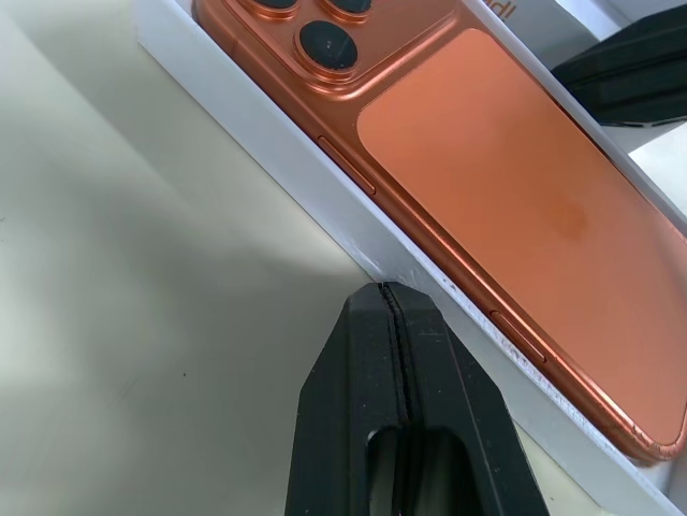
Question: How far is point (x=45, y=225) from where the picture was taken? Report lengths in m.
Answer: 0.091 metres

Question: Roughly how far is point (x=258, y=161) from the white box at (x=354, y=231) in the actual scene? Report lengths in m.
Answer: 0.031 metres

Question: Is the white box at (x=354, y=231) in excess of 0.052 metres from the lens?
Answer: Yes

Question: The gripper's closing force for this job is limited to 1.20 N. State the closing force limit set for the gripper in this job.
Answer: The gripper's closing force is limited to 1.20 N.

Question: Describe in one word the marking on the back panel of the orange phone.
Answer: Smudge

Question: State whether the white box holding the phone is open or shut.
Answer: Open, with the phone inside

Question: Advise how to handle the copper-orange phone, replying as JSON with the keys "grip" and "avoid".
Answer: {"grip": "hold it gently by its long side edges", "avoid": "pressing on or scratching the camera lenses"}

